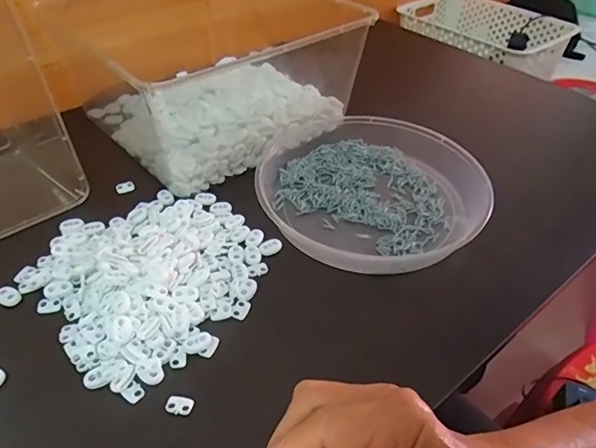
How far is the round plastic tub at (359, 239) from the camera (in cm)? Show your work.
Edges: (255, 194), (494, 194)
Physical size ≈ 25.6 cm
Size in the image = 494 - 255 = 239 px
Focal length ≈ 460 px
Depth = focal length × physical size / size in the image = 460 × 25.6 / 239 = 49.3 cm
